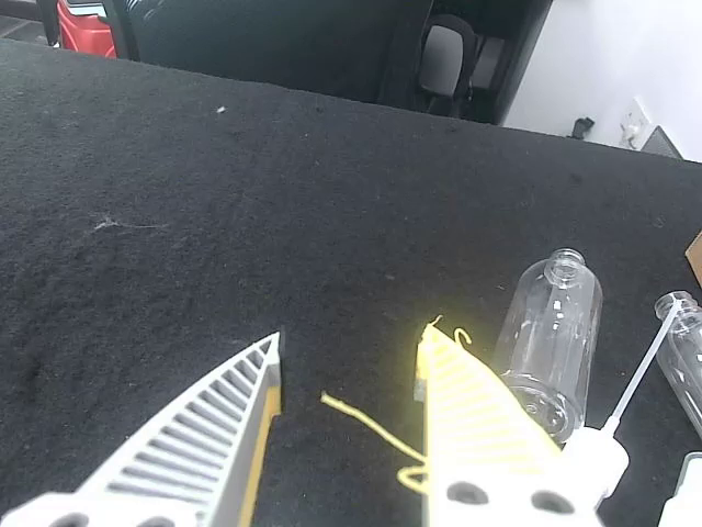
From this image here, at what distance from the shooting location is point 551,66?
1.546 meters

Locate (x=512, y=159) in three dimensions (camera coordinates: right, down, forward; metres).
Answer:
(0.137, -0.077, 0.393)

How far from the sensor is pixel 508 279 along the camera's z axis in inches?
11.55

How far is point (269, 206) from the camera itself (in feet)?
1.030

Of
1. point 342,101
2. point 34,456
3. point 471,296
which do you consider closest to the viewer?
point 34,456

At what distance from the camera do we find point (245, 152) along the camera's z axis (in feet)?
1.162

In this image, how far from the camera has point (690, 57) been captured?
1210 millimetres

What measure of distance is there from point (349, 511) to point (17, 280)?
0.195 m

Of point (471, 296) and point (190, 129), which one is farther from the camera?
point (190, 129)

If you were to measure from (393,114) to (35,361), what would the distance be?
31.6 cm

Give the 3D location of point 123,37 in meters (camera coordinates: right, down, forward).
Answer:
(-0.290, -0.298, 0.679)

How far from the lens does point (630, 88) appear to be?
1428 millimetres

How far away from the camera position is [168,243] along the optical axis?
28.1 centimetres

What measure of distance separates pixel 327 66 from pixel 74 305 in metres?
0.537

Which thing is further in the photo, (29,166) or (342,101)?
(342,101)

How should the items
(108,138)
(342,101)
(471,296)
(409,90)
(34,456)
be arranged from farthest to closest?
(409,90) > (342,101) > (108,138) > (471,296) > (34,456)

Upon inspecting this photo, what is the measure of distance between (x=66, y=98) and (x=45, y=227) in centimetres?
14.6

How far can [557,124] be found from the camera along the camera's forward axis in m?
1.625

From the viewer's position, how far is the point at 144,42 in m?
0.687

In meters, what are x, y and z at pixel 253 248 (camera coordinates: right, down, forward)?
(-0.048, -0.006, 0.286)

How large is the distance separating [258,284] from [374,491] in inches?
4.67

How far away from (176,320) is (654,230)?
321 mm

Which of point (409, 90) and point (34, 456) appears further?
point (409, 90)
